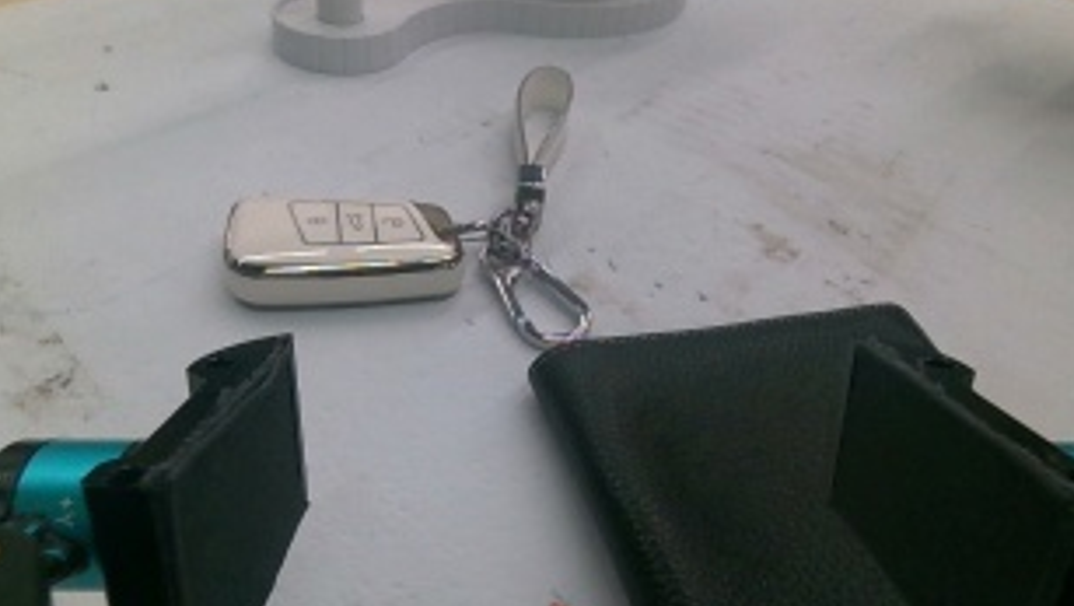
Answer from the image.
Q: Does the fob need to be pushed right or left to be horizontally centred in the photo?
A: right
Q: Picture-wise, does getting the fob to the black leather wallet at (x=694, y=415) require moving it down or up?
A: down
Q: The black leather wallet is where the fob has to end up. Which way does it move, left or right?
A: right
